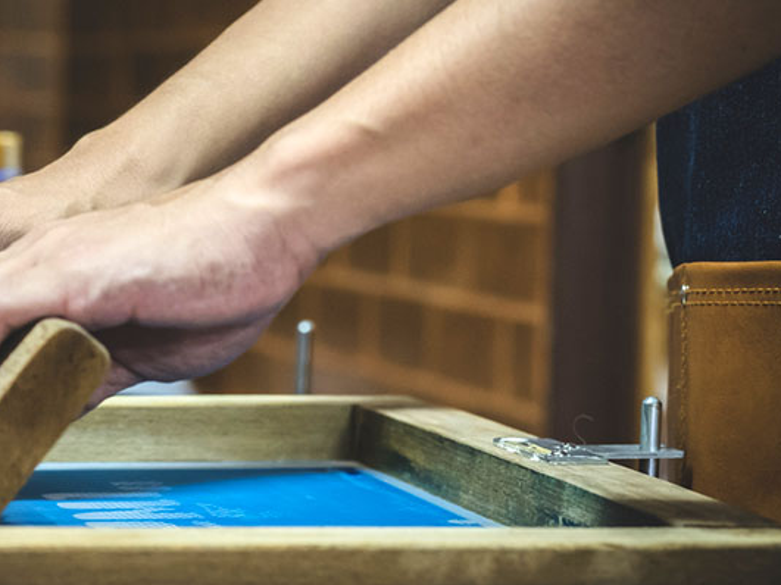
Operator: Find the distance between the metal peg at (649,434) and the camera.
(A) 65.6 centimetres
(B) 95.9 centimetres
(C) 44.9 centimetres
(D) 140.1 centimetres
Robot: B
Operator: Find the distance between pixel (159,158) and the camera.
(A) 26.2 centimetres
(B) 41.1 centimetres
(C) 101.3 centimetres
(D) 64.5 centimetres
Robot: C
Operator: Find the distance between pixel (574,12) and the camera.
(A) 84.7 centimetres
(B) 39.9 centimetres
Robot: A
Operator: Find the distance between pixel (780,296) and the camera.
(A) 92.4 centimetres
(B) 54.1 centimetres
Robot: A
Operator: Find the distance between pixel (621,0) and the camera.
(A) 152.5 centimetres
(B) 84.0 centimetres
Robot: B
